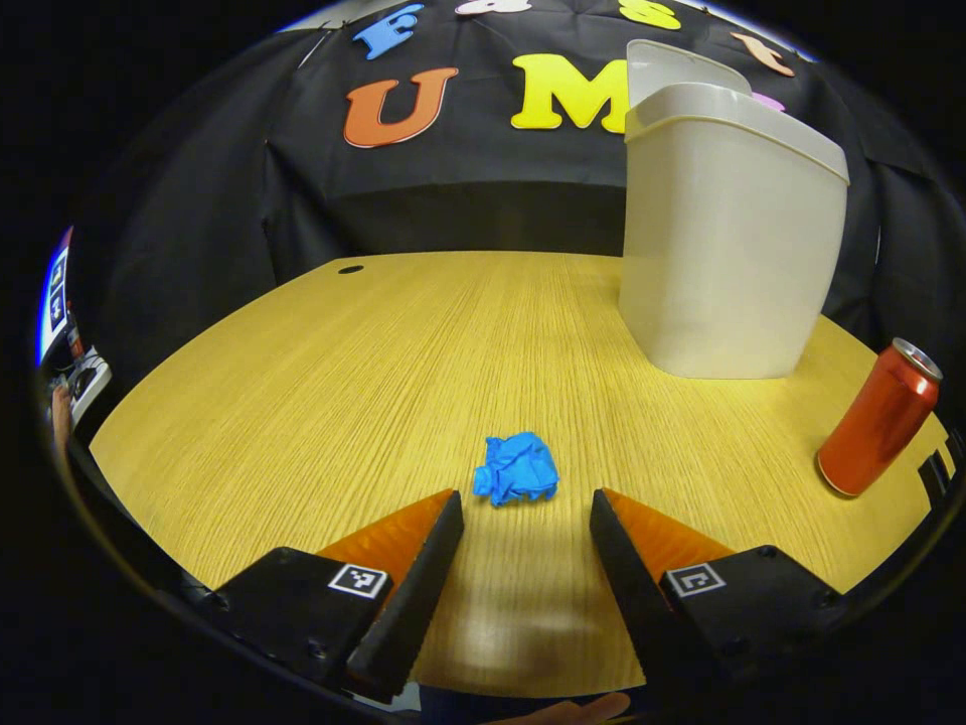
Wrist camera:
Looking at the picture, what's the actual width of the blue paper at pixel (518, 471)?
=> 1.5 inches
